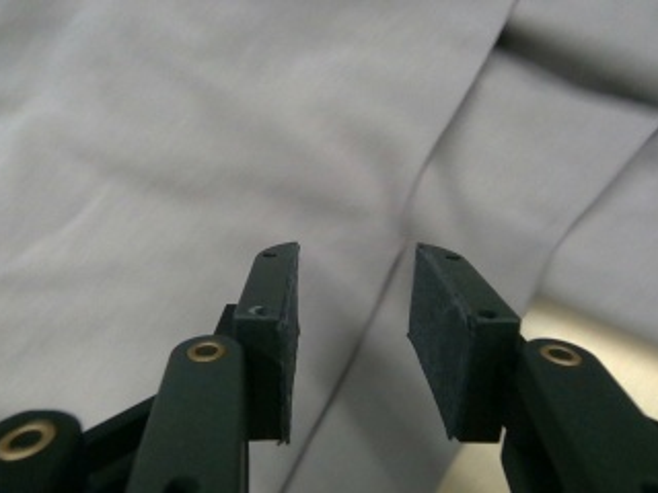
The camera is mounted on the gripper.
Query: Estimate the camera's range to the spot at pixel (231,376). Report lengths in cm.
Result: 6.3 centimeters.
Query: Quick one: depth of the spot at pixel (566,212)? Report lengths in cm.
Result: 15.1 centimeters.
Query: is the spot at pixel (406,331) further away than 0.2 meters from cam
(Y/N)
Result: N.
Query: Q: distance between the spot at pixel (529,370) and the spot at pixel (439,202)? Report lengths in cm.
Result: 9.2 centimeters.
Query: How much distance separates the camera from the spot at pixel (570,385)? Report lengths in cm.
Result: 6.3 centimeters.
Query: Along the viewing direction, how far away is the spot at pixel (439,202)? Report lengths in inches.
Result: 6.0 inches.
